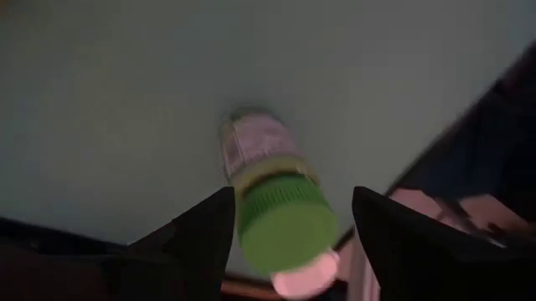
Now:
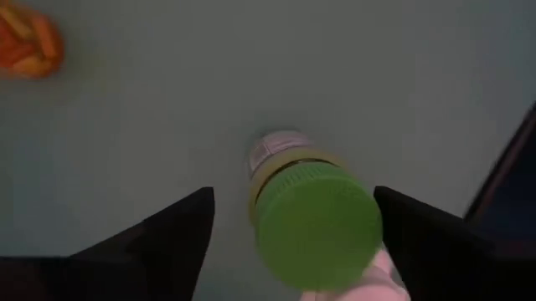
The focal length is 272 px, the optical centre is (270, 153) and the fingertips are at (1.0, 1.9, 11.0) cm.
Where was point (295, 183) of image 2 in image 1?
[280, 206]
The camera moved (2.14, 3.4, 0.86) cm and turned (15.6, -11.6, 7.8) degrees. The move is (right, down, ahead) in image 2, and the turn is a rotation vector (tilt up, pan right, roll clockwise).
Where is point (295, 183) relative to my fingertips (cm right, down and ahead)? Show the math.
In image 1: (280, 206)
Lens distortion: small
Corrected for the turn = (280, 206) rotated by (-15.6, 11.6, -7.8) degrees = (354, 286)
Shift in y = 286 - 183 = 103 px
Pixels from centre = 286 - 153 = 133 px
Depth = (focal length * move down - pixels from centre * move ahead) / shift = (272 * 3.4 - 133 * 0.86) / 103 = (924.8 - 114.38) / 103 = 810.42 / 103 = 7.9 cm
Right of the camera = (x - centre x) * depth / focal length = (295 - 270) * 7.9 / 272 = 0.7 cm
Down from the camera = (y - centre y) * depth / focal length = (183 - 153) * 7.9 / 272 = 0.9 cm
From the fingertips = (right, down, depth) - fingertips = (0.7, 0.9, 7.9) - (1.0, 1.9, 11.0) = (-0.3, -1.0, -3.1) cm
If I closed now, would that point be between the fingertips? no
